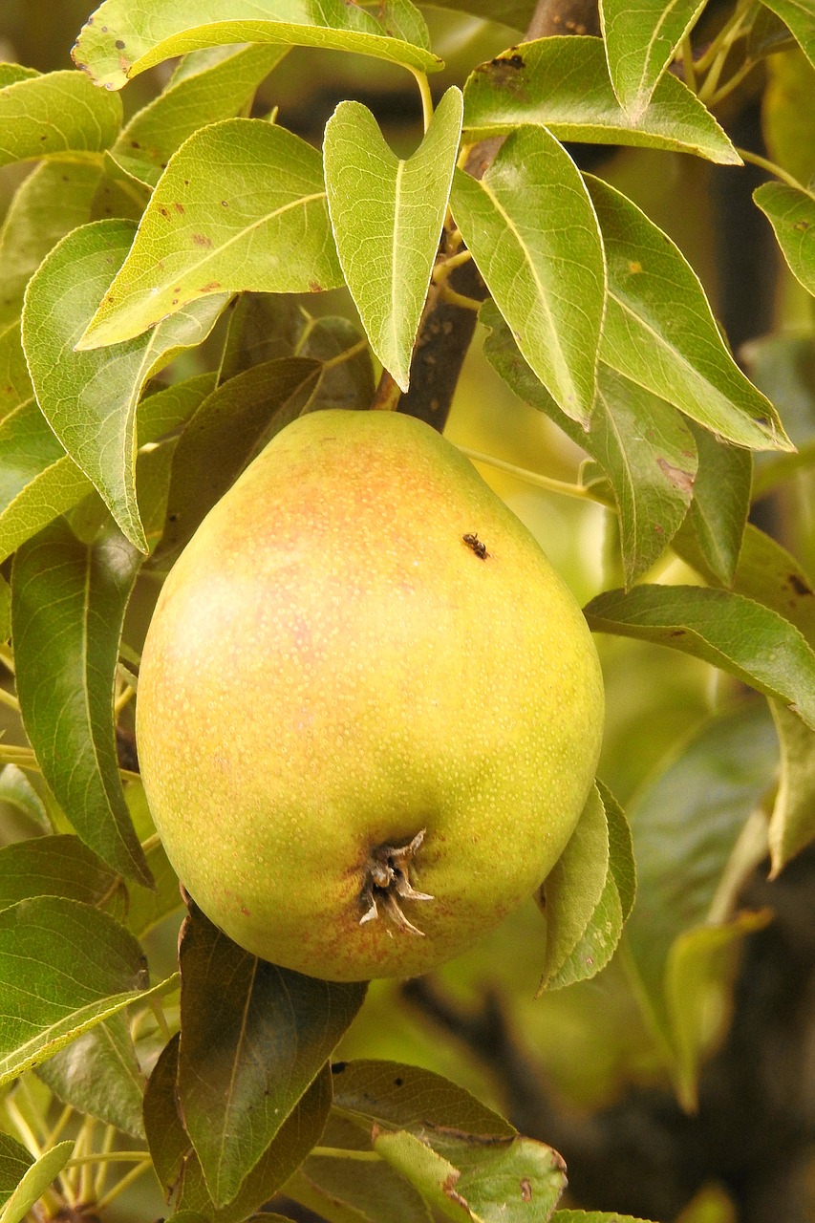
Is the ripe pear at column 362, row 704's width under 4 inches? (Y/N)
Y.

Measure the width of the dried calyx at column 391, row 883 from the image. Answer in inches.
Approx. 0.5 inches.

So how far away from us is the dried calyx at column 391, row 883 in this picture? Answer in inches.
Approx. 11.6 inches.

